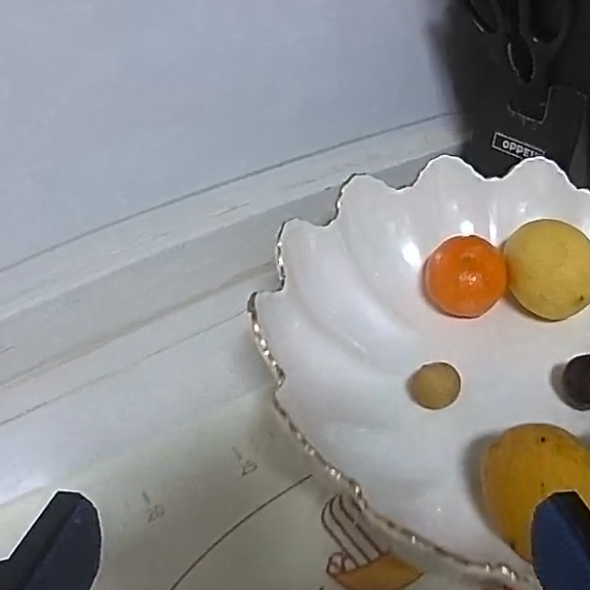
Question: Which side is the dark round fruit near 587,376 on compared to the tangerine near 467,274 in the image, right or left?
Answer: right

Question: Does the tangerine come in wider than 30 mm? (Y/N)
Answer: Y

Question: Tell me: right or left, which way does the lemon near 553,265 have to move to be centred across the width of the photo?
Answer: left

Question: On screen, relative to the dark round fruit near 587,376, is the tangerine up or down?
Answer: up

